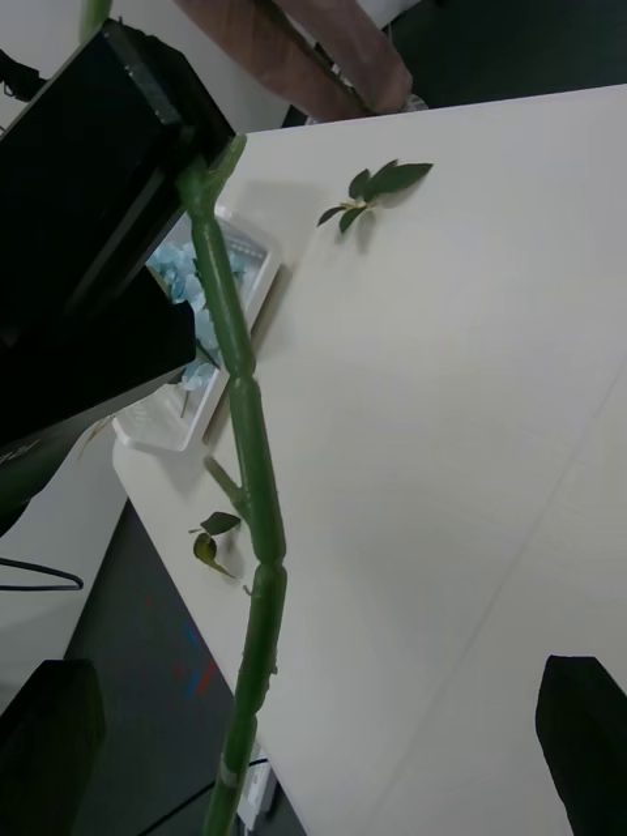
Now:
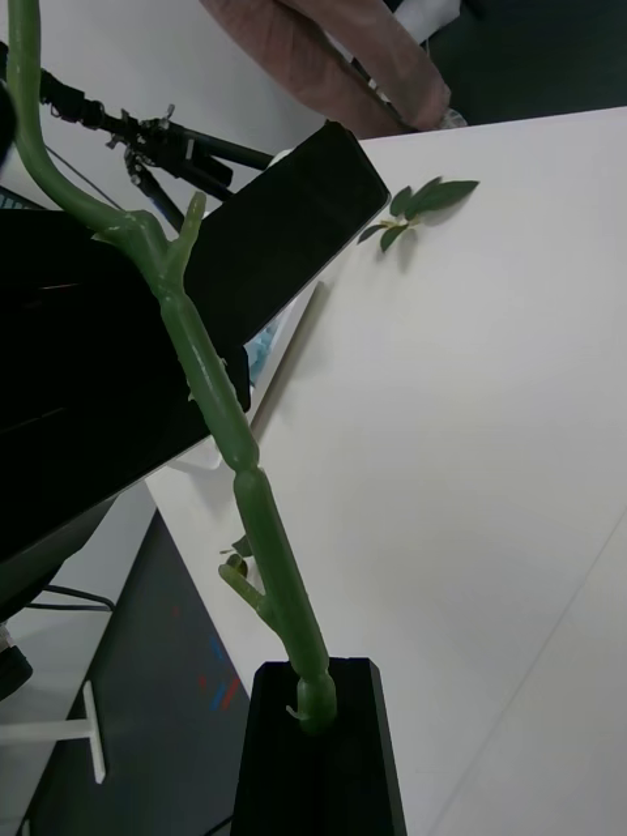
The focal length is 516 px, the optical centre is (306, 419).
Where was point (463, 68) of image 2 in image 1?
[424, 54]
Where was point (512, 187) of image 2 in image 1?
[464, 169]
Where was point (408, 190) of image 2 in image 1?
[366, 172]
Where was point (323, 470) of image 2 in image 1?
[288, 448]
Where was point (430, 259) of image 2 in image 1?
[387, 239]
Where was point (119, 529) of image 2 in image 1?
[89, 521]
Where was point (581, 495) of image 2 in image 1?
[527, 458]
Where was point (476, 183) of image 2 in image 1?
[430, 165]
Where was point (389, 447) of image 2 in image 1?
[351, 422]
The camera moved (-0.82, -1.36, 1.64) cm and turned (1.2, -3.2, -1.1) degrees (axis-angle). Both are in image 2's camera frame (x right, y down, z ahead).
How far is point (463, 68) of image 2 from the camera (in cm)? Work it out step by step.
Same point in image 1: (424, 54)
Lens distortion: too large to triangulate
Estimated depth: about 179.8 cm
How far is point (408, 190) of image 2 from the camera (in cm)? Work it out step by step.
Same point in image 1: (366, 172)
Lens distortion: small
With the camera's turn undone = (366, 172) rotated by (-1.2, 3.2, 1.1) degrees = (399, 185)
Disparity in x = 399 - 408 = -9 px, too small to triangulate
Estimated depth: about 63.9 cm
